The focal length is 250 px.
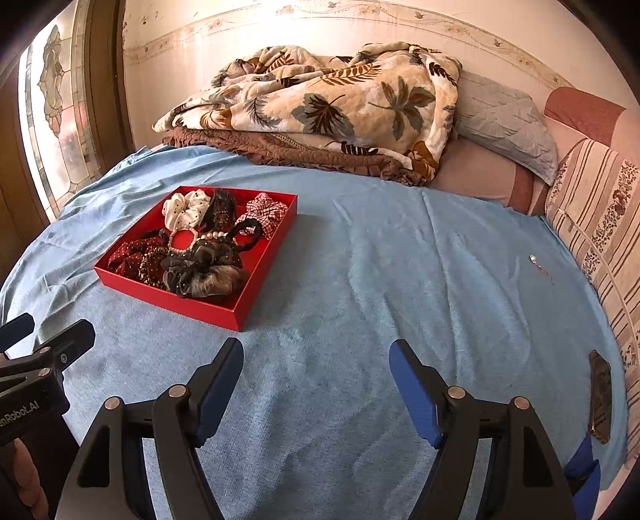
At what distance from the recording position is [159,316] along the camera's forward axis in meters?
0.235

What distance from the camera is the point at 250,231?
0.320m

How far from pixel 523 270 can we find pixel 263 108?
2.151ft

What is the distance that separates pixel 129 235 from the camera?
11.50 inches

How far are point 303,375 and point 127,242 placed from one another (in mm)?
318

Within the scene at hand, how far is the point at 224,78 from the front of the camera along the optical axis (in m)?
0.612

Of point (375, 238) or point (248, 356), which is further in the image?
point (375, 238)

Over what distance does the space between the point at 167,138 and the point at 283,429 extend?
95.7 centimetres

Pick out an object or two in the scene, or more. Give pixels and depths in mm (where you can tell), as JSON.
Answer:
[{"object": "dark phone", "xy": [600, 400]}, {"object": "grey-black scrunchie", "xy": [204, 271], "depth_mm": 230}, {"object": "folded leaf-print blanket", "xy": [320, 104], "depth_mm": 446}, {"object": "white dotted scrunchie", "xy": [185, 207], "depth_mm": 361}, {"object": "red tray", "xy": [172, 301], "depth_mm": 225}, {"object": "grey pillow", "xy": [504, 125]}]

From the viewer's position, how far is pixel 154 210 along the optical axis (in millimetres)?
338

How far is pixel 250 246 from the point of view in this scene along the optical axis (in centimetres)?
29.1

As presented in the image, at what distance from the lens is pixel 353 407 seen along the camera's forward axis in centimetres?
18.5

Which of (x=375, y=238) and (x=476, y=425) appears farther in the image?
(x=375, y=238)

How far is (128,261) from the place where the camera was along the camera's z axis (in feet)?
0.790

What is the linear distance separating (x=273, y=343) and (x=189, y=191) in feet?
1.118

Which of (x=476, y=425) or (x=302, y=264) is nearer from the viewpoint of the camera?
(x=476, y=425)

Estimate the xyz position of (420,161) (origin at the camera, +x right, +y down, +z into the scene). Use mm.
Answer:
(256, -282, 515)

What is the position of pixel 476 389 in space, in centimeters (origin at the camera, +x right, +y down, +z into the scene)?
(16.3, 11.5, 19.2)
